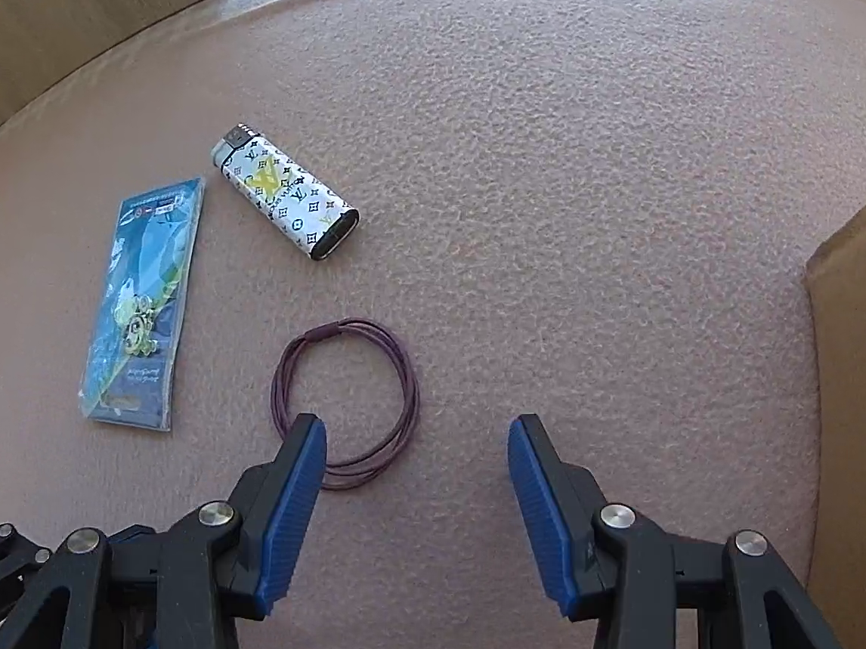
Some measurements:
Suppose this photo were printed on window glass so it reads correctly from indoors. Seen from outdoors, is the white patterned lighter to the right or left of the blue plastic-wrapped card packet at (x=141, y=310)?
Left.
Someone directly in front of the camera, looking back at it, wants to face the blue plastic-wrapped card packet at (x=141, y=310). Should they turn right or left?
Right.
